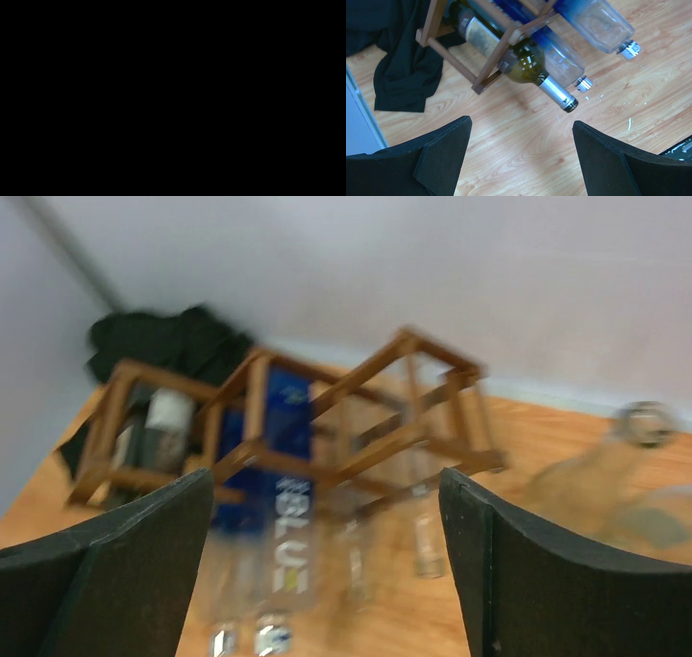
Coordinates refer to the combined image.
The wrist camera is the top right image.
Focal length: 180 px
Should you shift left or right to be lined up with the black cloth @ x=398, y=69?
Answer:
That's left.
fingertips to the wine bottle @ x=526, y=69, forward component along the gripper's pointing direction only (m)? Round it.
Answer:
About 0.12 m along the axis.
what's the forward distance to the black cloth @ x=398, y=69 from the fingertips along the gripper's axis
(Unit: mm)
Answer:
Approx. 201 mm.
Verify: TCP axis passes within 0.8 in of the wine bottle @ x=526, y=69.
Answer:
No
